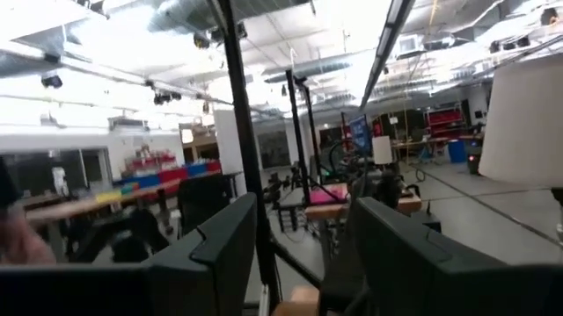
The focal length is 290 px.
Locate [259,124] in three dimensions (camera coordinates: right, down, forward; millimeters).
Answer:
(-371, -577, 5224)

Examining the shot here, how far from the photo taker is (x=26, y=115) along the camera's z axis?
420.8 cm

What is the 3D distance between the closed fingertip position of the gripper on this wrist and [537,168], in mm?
537

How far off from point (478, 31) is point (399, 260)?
18.891 feet

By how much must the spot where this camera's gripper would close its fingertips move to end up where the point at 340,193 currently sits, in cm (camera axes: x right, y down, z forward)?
(46.9, 28.1, 215.2)

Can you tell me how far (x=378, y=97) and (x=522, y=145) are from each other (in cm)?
548.5

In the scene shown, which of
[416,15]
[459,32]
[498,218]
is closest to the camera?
[498,218]

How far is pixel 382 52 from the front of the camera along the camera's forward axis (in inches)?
142.81

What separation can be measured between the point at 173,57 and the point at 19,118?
2.480m

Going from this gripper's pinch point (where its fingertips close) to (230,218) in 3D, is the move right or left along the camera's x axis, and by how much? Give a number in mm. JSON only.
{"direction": "left", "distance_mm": 25}

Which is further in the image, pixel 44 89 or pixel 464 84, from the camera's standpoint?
pixel 464 84

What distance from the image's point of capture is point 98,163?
4666 mm

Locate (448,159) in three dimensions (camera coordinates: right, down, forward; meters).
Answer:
(3.893, 0.083, 6.574)

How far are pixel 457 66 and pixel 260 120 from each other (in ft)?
12.740

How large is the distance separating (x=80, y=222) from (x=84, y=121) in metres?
2.016

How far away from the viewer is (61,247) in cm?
306.9

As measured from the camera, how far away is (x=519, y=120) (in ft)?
1.575

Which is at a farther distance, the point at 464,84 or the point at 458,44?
the point at 464,84

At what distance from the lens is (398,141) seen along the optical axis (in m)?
5.777

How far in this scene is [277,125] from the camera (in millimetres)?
5298

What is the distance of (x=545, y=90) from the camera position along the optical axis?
44.5 centimetres

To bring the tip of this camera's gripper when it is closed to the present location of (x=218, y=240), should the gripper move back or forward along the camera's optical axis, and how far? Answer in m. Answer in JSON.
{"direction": "back", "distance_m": 0.041}

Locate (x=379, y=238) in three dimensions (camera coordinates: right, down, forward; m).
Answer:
(0.028, 0.023, 0.080)

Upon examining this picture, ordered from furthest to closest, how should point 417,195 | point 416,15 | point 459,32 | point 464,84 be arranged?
point 464,84 > point 459,32 > point 416,15 > point 417,195

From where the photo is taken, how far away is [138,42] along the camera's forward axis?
10.800 ft

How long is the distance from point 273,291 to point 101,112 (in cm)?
506.0

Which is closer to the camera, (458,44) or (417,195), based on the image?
(417,195)
